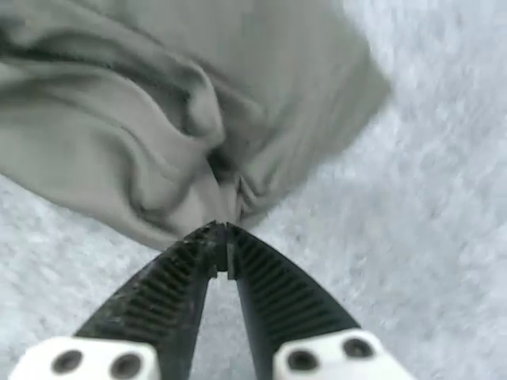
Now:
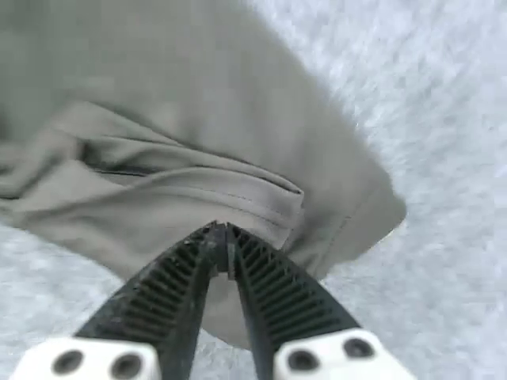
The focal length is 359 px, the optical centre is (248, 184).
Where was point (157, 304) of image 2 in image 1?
on the gripper
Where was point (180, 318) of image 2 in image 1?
on the gripper
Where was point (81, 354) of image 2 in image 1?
on the gripper
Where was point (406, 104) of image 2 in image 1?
out of view
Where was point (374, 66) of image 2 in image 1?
out of view
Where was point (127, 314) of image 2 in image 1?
on the gripper
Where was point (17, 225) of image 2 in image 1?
out of view
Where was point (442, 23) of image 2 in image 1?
out of view
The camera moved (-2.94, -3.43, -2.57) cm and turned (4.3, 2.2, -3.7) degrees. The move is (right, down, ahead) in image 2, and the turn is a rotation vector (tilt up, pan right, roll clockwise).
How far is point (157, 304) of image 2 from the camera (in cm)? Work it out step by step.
Match in image 1: it moves with the camera, so can't triangulate
Depth by eye ≈ 9.0 cm
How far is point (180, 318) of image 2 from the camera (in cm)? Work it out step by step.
Match in image 1: it moves with the camera, so can't triangulate
Depth by eye ≈ 8.7 cm
